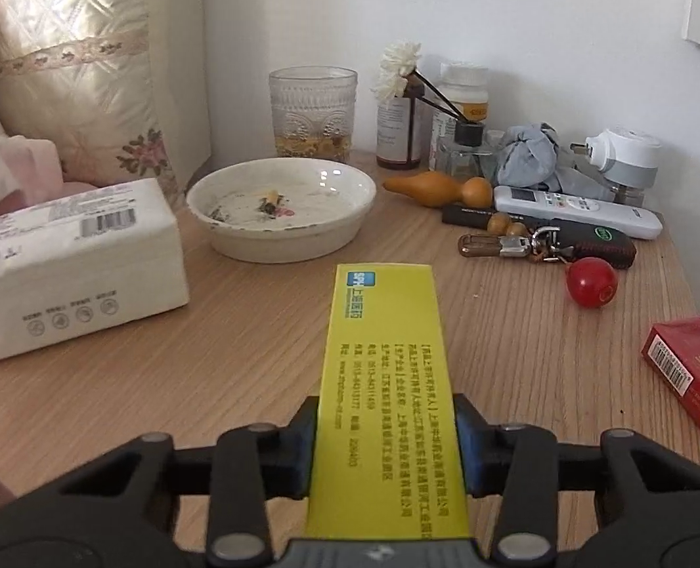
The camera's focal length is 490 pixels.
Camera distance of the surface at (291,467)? around 0.093 m
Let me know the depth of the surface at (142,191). around 0.268 m
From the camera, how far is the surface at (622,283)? around 0.297 m
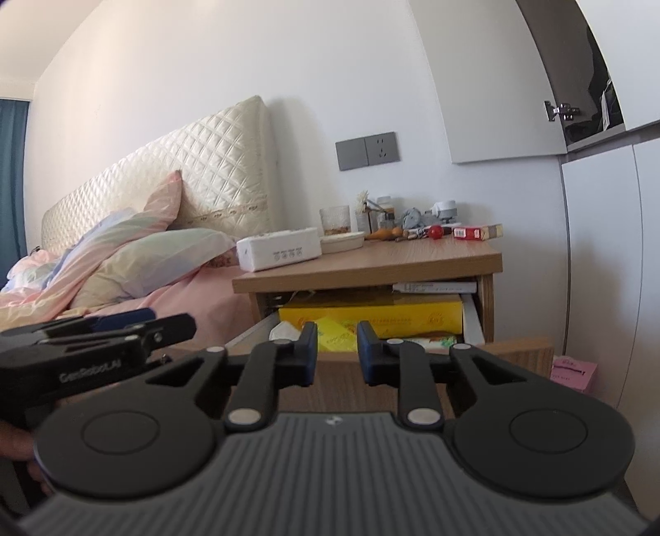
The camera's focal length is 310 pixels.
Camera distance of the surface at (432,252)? around 0.433 m
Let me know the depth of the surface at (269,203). around 0.834 m
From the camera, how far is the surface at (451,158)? around 0.769 m
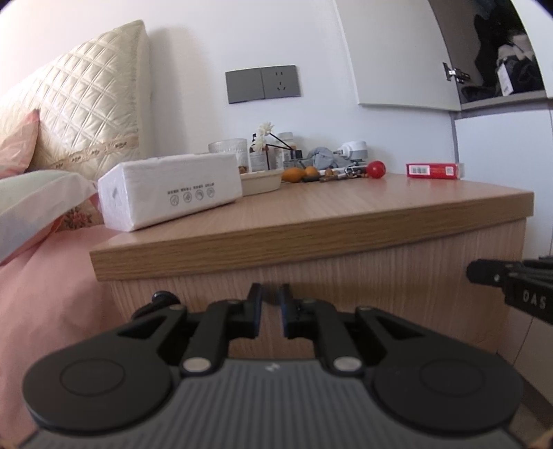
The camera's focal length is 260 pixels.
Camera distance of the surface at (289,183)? around 0.470 m
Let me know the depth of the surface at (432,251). around 0.168 m
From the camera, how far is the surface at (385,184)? around 0.287 m
